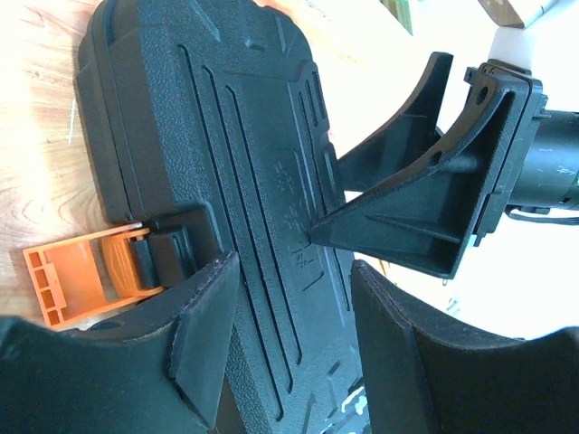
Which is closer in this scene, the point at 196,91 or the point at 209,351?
the point at 209,351

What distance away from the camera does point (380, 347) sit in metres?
0.093

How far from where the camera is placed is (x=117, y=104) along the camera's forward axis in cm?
14.9

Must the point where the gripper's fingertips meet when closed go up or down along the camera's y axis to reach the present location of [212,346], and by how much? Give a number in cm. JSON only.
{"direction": "down", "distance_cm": 1.9}

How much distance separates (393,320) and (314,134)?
0.520 ft

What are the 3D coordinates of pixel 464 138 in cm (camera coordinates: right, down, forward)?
(7.4, -3.5, 15.3)

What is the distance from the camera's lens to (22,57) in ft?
0.510

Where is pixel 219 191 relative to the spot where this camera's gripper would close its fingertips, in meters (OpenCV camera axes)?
(-0.032, -0.031, 0.006)

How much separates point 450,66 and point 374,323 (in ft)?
0.622

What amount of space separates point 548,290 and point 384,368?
780 mm

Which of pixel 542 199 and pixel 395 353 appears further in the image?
pixel 542 199

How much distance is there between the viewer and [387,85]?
0.547 meters

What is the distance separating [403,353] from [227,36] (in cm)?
16.1

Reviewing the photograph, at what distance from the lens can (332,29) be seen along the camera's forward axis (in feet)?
1.345

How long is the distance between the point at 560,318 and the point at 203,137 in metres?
0.804

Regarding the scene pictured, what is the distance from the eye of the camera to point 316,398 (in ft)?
0.629

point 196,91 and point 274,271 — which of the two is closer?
point 196,91

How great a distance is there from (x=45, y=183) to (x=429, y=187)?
18.0 centimetres

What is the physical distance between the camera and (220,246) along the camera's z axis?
152 millimetres

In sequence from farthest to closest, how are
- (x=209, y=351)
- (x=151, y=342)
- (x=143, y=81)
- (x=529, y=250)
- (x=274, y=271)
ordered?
(x=529, y=250) → (x=274, y=271) → (x=143, y=81) → (x=209, y=351) → (x=151, y=342)

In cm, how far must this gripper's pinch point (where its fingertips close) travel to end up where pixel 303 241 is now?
5.0

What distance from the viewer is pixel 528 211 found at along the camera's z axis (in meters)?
0.193

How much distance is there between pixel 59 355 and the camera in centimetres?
4.2

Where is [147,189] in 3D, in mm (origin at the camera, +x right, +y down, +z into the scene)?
(-63, -13, 150)

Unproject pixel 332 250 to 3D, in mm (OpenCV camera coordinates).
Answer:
(23, 19, 221)

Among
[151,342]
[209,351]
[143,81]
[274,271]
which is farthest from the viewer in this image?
[274,271]

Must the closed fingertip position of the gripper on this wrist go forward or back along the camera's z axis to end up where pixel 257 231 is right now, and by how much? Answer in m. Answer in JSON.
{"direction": "forward", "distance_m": 0.021}
